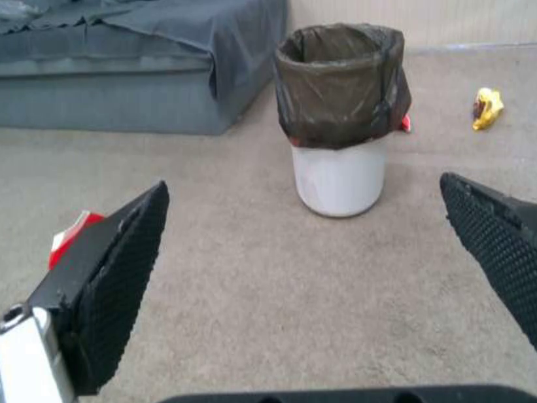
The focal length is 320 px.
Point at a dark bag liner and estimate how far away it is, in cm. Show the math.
Location: (343, 91)
Endpoints: (277, 93), (405, 79)
Size in pixels = sqrt((405 - 277)**2 + (93 - 79)**2) = 129 px
Physical size ~ 24.6 cm
Depth = focal length * physical size / size in pixels = 320 * 24.6 / 129 = 61.0 cm
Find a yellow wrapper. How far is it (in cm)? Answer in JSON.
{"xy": [489, 104], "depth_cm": 89.9}
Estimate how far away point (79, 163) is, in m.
1.00
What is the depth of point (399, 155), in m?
0.82
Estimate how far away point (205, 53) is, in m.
0.91
